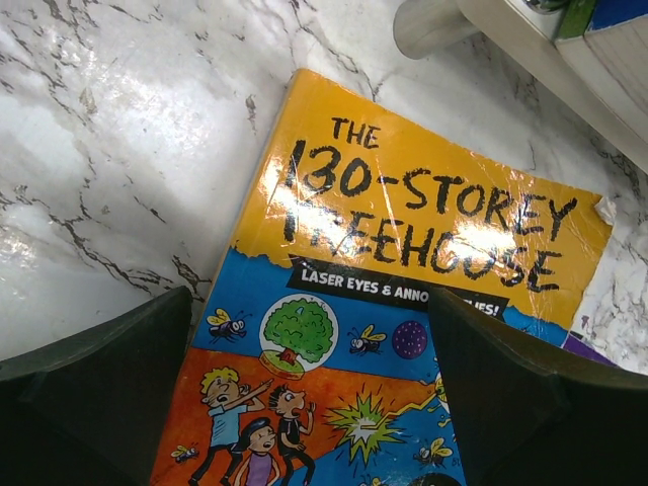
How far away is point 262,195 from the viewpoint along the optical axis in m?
0.133

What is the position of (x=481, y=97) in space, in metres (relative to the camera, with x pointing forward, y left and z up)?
(0.199, -0.078, 0.076)

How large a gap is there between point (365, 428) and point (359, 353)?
0.092ft

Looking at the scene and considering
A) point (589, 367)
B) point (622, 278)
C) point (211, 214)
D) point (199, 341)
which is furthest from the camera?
point (622, 278)

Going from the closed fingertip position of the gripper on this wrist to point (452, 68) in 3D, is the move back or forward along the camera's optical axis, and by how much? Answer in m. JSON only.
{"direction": "forward", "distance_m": 0.040}

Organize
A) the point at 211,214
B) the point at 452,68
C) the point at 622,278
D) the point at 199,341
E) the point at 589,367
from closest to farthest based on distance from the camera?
the point at 589,367 < the point at 199,341 < the point at 211,214 < the point at 452,68 < the point at 622,278

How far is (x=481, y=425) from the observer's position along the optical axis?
0.099 meters

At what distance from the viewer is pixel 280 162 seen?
0.135 meters

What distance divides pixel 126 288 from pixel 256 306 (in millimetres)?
52

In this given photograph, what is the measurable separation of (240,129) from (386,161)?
5.8 cm

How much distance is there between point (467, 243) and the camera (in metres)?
0.145

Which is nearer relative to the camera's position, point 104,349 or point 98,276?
point 104,349

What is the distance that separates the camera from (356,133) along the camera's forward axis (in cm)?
14.0

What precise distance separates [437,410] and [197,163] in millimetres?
128

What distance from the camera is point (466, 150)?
14.6 centimetres

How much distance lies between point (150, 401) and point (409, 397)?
87 millimetres

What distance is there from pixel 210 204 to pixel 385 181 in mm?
67

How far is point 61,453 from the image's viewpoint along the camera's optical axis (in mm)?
76

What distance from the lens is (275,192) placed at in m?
0.134

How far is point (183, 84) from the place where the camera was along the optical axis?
0.142m

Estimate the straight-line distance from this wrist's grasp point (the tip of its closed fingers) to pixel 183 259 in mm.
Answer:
50

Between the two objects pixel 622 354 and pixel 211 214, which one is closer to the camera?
pixel 211 214

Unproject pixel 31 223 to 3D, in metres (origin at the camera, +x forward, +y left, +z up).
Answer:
(0.130, 0.098, 0.008)

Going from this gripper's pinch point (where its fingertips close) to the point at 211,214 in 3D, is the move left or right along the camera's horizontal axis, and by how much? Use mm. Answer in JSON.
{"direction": "left", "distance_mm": 38}

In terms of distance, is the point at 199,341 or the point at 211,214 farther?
the point at 211,214

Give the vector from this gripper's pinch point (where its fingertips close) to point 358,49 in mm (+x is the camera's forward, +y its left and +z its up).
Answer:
(18, -20, 103)

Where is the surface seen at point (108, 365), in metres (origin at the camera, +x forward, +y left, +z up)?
(0.092, 0.051, -0.027)
